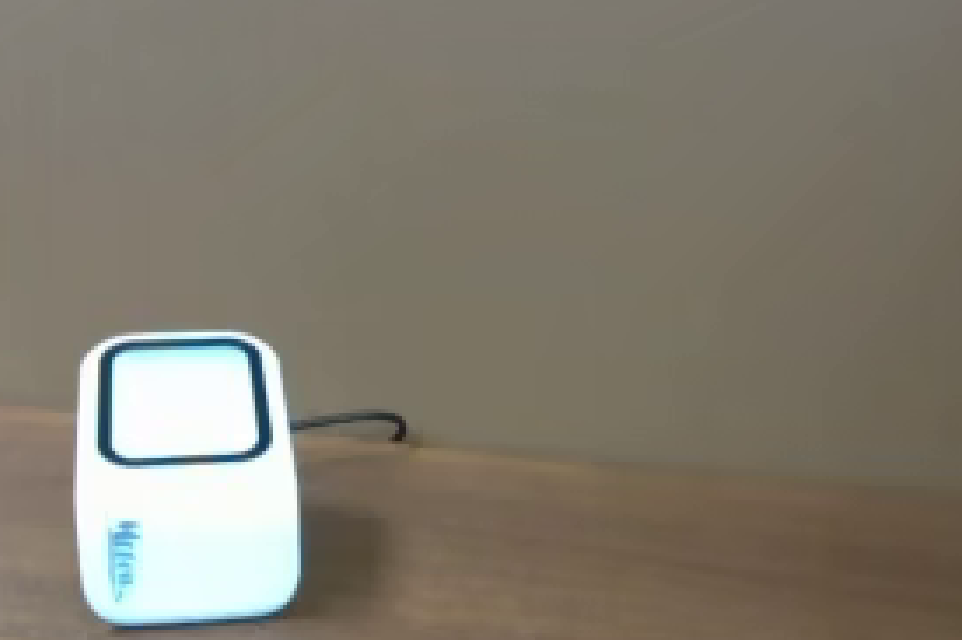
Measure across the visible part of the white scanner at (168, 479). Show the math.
True size ≈ 8.8 cm
Edge pixels: (75, 479), (295, 479)
Apparent size = 295 - 75 = 220 px
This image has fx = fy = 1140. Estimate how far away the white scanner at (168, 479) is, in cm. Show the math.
Depth = focal length × true size / apparent size = 1140 × 8.8 / 220 = 45.6 cm
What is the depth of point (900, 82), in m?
0.525
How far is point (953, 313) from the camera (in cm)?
56.8
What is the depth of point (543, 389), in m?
0.623
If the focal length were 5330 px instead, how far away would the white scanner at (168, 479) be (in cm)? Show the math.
Depth = focal length × true size / apparent size = 5330 × 8.8 / 220 = 213.2 cm
